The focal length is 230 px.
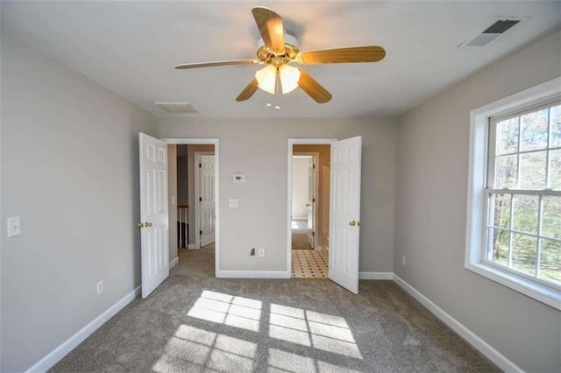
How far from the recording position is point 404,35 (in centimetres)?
150

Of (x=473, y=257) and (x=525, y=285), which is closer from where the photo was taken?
(x=525, y=285)

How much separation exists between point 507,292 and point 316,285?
1.98m

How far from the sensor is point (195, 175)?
490cm

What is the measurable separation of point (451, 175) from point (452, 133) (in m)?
0.42

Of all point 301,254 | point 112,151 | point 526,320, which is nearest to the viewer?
point 526,320

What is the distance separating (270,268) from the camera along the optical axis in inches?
137

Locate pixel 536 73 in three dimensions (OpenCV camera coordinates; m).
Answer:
(1.73, -0.76, 1.57)

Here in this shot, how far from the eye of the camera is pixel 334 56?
4.27 feet

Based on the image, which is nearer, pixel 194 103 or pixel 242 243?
pixel 194 103

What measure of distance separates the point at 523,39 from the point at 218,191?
3.33m

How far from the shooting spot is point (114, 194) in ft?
8.23

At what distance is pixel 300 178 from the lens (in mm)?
9164

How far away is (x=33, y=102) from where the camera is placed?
1661 mm

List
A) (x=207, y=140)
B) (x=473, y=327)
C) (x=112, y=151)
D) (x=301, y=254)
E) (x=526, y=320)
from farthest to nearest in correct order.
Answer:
(x=301, y=254) > (x=207, y=140) > (x=112, y=151) > (x=473, y=327) > (x=526, y=320)

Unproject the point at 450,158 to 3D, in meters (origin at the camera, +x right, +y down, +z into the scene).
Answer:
(1.71, -0.28, 2.33)

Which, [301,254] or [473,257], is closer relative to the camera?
[473,257]

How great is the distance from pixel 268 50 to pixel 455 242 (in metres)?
2.41

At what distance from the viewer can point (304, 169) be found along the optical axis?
9148mm

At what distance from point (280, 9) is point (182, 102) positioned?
6.28 ft

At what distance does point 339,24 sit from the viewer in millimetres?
1387

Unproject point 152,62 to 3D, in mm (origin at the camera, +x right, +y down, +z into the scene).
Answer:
(-1024, -989, 1851)

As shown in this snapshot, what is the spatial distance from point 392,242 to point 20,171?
4027mm
